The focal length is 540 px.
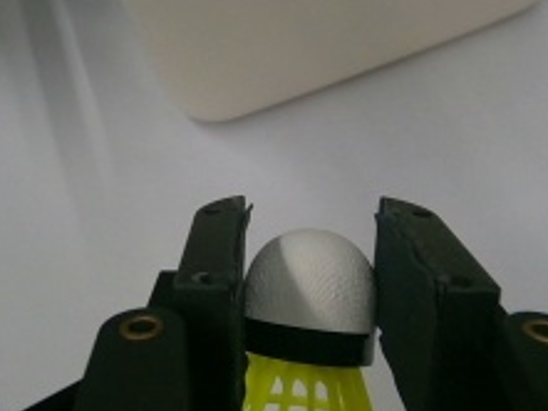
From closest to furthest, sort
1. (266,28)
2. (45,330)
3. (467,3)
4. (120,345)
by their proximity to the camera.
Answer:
(120,345)
(266,28)
(45,330)
(467,3)

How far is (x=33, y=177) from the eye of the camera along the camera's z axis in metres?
0.31

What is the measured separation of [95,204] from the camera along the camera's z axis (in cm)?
29.7

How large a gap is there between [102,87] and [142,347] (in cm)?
29.6

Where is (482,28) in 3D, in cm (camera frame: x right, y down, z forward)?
(12.8, -10.9, 33.3)

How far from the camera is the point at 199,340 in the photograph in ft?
0.24

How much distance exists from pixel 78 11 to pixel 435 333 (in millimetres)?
355

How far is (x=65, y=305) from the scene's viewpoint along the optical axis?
0.27m

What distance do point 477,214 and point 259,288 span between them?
0.716ft

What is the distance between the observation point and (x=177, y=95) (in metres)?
0.28

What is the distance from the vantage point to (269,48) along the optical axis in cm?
26.0

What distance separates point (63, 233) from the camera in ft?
0.95

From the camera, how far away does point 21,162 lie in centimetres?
31.1

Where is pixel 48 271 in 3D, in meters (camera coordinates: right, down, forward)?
(-0.120, 0.035, 0.282)

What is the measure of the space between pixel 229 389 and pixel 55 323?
225 mm

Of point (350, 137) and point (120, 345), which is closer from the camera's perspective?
point (120, 345)

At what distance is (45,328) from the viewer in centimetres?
26.9

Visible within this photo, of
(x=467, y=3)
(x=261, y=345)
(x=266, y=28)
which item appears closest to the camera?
(x=261, y=345)

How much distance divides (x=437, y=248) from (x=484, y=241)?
211 millimetres

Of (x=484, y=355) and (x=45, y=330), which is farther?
(x=45, y=330)

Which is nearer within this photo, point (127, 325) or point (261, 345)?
point (127, 325)

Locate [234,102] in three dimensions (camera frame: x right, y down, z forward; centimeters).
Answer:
(-2.2, -5.6, 29.2)

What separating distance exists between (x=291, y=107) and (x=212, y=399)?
0.26 metres
